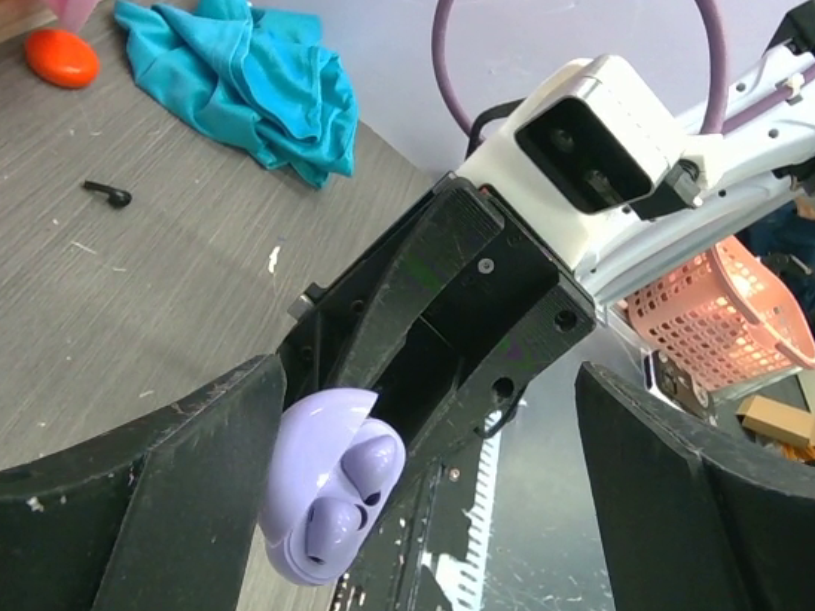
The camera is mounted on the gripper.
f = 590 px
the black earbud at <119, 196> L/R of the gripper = Left.
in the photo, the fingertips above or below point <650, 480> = Above.
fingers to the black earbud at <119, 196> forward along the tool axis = 9.8in.
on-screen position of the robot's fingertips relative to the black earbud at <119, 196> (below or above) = Below.
